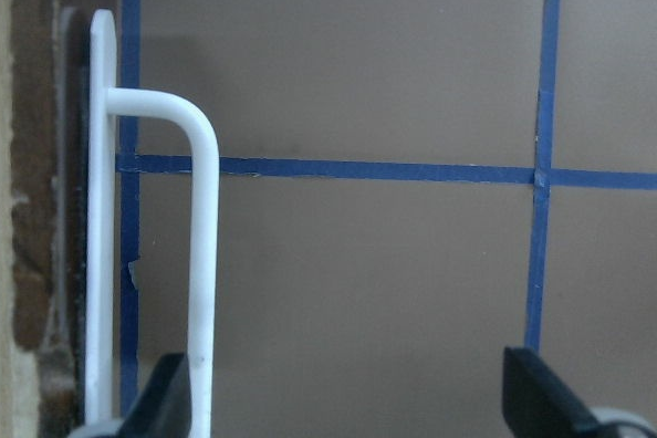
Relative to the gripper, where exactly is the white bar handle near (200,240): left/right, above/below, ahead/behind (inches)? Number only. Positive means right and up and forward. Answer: [-1.7, 1.5, -0.1]
